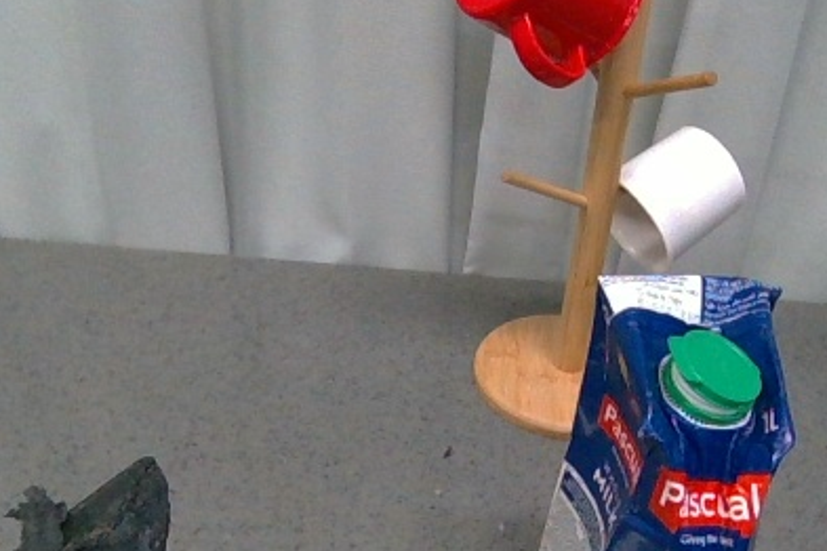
(1) To centre the cup in the frame, would a left or right pan of the camera help?
A. left
B. right
Solution: B
(2) Counting pixel rows from the top of the image, which of the cup or the green cap at (710, 375) has the higher row index?
A. the green cap
B. the cup
Solution: A
(3) If the green cap at (710, 375) were dragged vertically to the bottom of the photo, would the bottom-left quarter contain it?
A. yes
B. no
Solution: B
(4) Is there more horizontal room between the green cap at (710, 375) and the left edge of the photo than between it and the right edge?
A. yes
B. no
Solution: A
(5) After turning the picture upside down, would the cup end up nearer the bottom edge than the green cap at (710, 375)?
A. yes
B. no
Solution: A
